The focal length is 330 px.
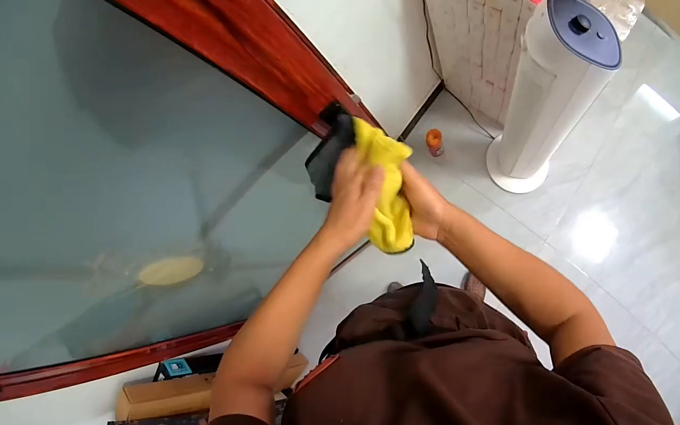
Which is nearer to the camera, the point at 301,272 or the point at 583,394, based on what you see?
the point at 583,394

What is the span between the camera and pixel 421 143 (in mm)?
1468

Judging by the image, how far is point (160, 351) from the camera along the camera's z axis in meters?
0.952

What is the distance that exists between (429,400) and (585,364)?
0.143m

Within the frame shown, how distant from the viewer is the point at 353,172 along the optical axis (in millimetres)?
422

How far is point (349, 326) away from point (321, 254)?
0.125 metres

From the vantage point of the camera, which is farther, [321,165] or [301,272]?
[321,165]

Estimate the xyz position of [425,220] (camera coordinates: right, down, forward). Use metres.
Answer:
(0.113, 0.010, 0.426)

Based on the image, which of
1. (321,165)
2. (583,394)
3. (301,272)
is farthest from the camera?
(321,165)

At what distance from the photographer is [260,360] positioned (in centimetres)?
35.2

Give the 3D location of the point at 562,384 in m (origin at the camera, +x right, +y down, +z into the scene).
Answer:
(0.171, 0.137, 0.188)

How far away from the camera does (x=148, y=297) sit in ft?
2.668

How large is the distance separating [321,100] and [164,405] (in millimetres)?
1075

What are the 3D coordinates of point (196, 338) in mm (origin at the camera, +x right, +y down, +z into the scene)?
(-543, 448, 1064)

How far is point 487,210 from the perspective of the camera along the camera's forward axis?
134.6 cm

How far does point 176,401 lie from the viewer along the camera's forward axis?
906 mm

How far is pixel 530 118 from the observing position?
696 mm

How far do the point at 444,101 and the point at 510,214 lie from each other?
585 millimetres

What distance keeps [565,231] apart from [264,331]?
4.279 feet

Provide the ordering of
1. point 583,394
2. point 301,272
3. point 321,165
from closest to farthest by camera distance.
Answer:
point 583,394
point 301,272
point 321,165

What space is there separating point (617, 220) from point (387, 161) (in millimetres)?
1303

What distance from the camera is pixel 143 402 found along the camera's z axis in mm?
794
